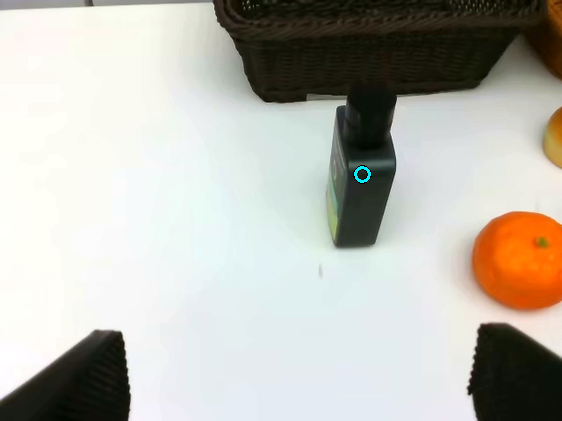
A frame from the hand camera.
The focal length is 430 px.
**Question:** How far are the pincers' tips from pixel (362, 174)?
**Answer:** That's about 6.3 in.

